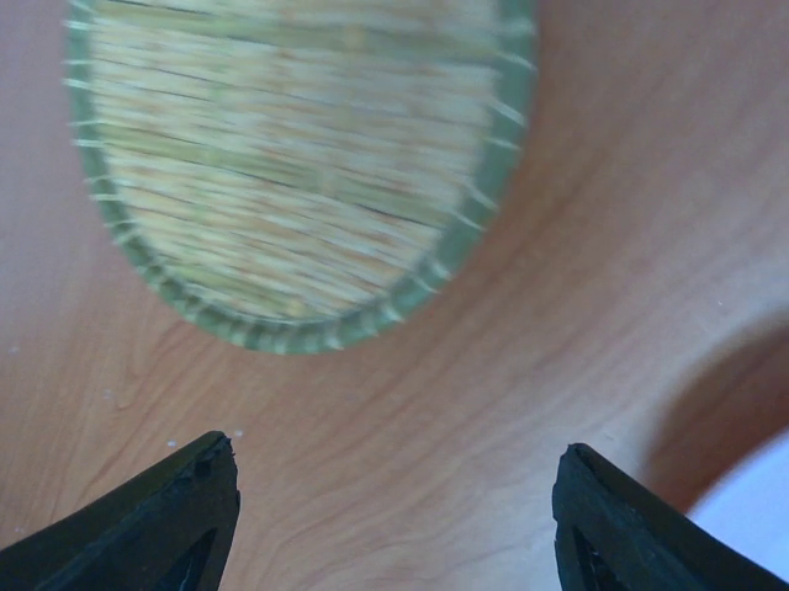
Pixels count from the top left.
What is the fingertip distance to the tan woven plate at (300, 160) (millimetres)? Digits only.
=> 112
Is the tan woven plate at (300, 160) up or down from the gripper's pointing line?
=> up
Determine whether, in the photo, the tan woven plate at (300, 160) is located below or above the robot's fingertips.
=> above
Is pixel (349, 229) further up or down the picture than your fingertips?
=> up
